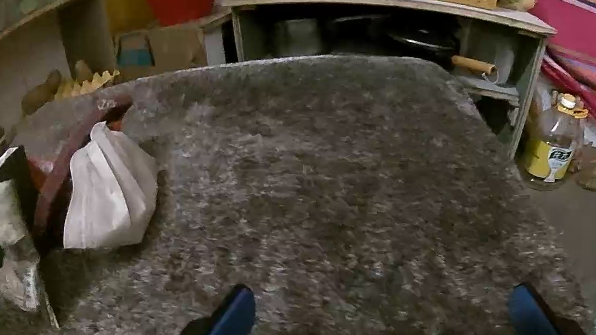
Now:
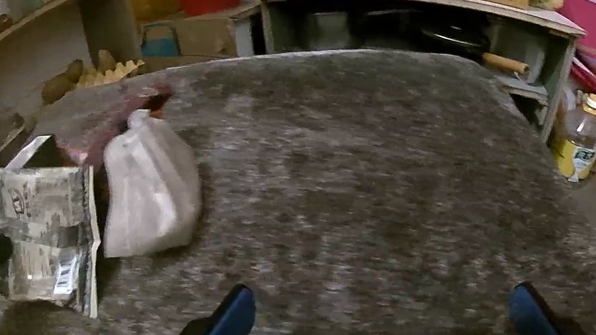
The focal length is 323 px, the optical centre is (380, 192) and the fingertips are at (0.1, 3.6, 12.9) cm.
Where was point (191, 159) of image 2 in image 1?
[149, 167]
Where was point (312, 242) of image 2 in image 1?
[251, 245]
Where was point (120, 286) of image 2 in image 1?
[80, 288]
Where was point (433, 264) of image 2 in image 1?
[368, 266]
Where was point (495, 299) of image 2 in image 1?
[433, 301]
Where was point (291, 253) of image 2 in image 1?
[232, 256]
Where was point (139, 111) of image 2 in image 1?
[98, 123]
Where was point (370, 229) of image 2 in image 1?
[307, 231]
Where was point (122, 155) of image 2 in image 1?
[82, 164]
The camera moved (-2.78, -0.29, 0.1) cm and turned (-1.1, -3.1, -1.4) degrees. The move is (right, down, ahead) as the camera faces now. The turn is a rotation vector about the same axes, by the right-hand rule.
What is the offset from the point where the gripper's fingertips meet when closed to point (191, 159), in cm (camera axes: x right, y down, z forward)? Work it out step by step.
Match in image 1: (149, 167)
Lens distortion: too large to triangulate
Estimated depth: about 20.4 cm
Right of the camera: about -13.8 cm
Down from the camera: about -2.4 cm
Offset = (right, down, depth) - fingertips = (-13.8, -2.4, 20.4) - (0.1, 3.6, 12.9) = (-13.9, -6.0, 7.5) cm
Between the fingers? no
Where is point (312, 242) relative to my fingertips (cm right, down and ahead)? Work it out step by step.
Match in image 1: (251, 245)
Lens distortion: too large to triangulate
Estimated depth: about 18.2 cm
Right of the camera: about -4.0 cm
Down from the camera: about 2.9 cm
Offset = (right, down, depth) - fingertips = (-4.0, 2.9, 18.2) - (0.1, 3.6, 12.9) = (-4.1, -0.7, 5.3) cm
Between the fingers? no
